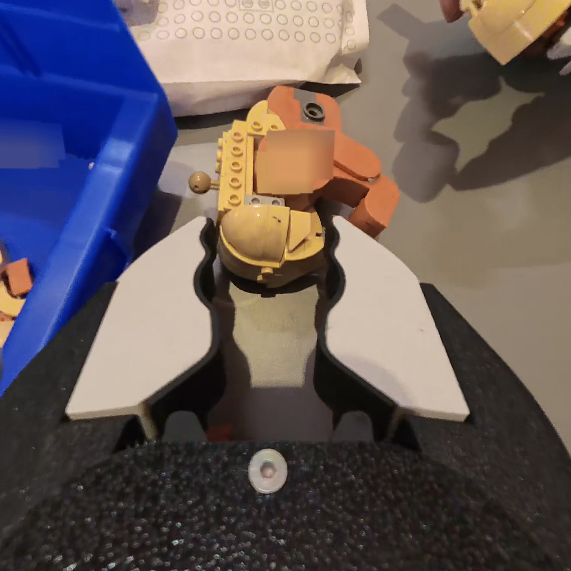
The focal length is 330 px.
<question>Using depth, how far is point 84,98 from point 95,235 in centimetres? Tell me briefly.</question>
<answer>Roughly 7.0 cm.</answer>
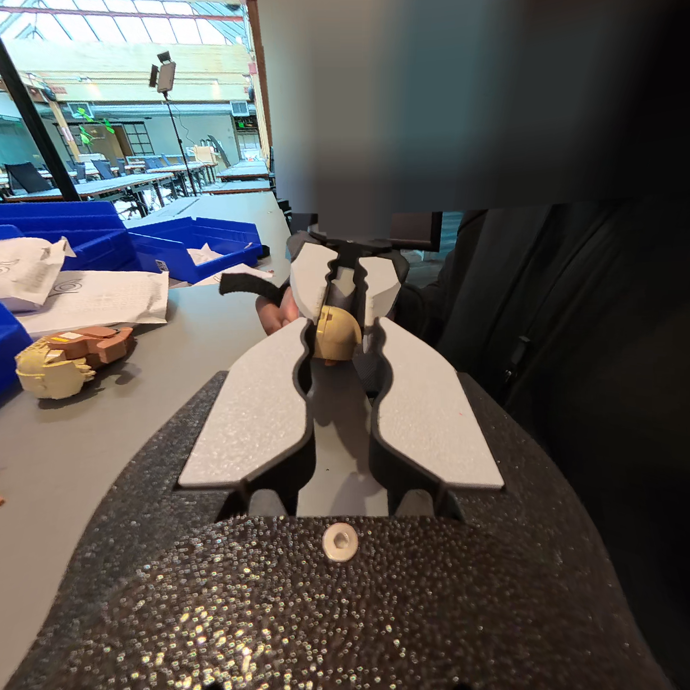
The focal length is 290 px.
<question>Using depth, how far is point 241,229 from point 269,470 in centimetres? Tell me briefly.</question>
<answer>Roughly 84.8 cm.</answer>
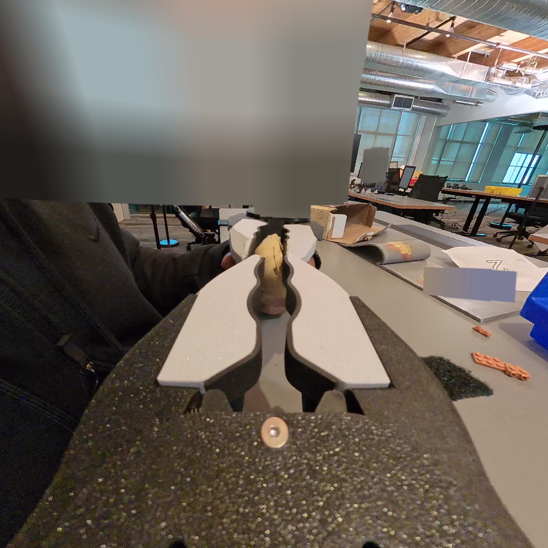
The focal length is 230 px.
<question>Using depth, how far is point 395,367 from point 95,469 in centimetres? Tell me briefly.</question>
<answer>Roughly 7.6 cm.</answer>
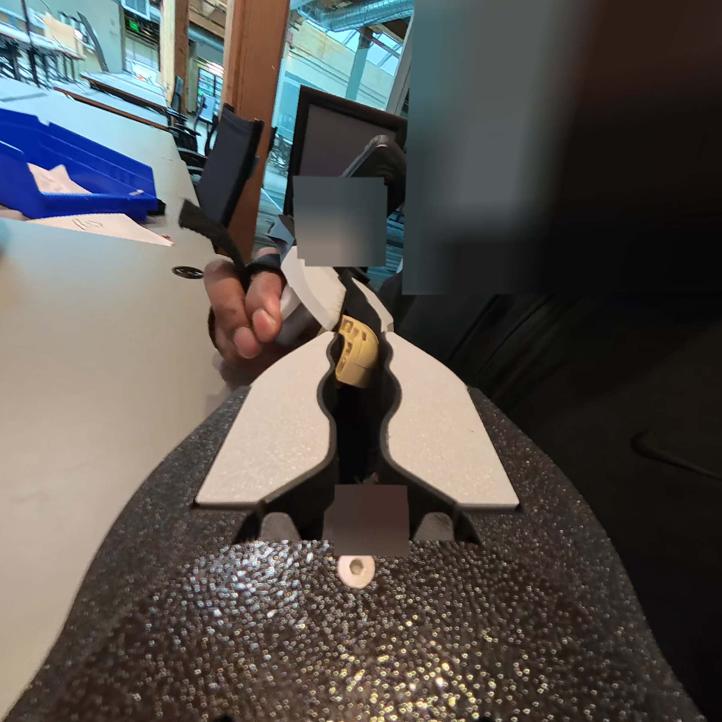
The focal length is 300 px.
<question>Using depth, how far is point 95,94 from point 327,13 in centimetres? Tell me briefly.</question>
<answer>Roughly 350.0 cm.</answer>
